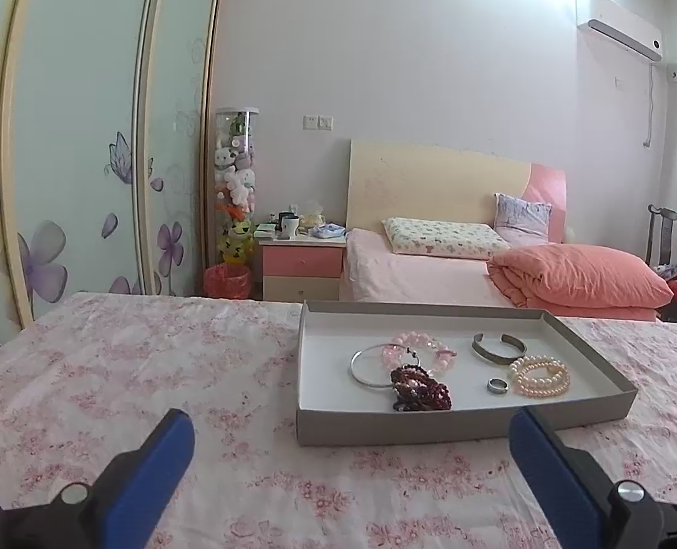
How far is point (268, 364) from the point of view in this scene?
373 mm

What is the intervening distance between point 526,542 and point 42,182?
119.9 cm

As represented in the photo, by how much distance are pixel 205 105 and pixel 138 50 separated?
87.9 centimetres

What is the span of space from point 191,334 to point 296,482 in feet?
0.81

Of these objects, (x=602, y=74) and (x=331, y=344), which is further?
(x=602, y=74)

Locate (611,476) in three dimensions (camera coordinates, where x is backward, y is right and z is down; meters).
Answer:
(-0.218, 0.220, 0.158)

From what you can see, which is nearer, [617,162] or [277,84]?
[277,84]

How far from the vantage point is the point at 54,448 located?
21.6cm

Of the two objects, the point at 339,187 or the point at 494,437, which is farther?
the point at 339,187

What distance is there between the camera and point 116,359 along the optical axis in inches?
13.85

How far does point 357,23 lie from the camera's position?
199.5cm

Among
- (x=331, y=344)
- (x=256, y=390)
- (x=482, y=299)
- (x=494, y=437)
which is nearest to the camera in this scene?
(x=494, y=437)

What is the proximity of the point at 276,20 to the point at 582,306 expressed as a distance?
2.24m

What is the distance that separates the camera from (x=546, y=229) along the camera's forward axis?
2.20 metres

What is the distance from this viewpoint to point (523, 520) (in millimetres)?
192

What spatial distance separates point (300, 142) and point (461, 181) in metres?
1.01

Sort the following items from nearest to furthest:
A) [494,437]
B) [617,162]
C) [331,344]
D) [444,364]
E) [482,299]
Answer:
[494,437], [444,364], [331,344], [482,299], [617,162]

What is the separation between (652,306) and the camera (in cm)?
114.8

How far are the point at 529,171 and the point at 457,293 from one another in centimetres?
134.2

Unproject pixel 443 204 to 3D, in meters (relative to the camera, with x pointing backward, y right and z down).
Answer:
(-2.272, 0.638, -0.440)

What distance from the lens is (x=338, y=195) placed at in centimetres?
232.2

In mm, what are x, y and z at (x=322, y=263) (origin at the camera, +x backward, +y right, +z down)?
(-2066, -87, -61)

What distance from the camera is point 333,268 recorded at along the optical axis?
6.806 ft
